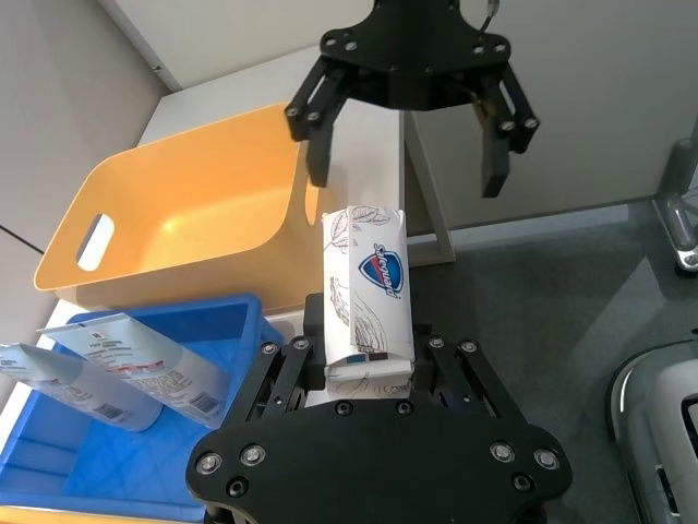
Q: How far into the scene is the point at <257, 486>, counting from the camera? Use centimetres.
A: 9.6 cm
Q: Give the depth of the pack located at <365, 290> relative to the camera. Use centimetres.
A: 14.9 cm
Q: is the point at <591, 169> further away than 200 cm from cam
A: nope
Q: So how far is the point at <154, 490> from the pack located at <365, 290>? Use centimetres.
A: 41.3 cm
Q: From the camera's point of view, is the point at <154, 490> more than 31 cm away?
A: yep
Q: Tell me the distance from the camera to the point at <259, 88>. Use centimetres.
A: 86.9 cm
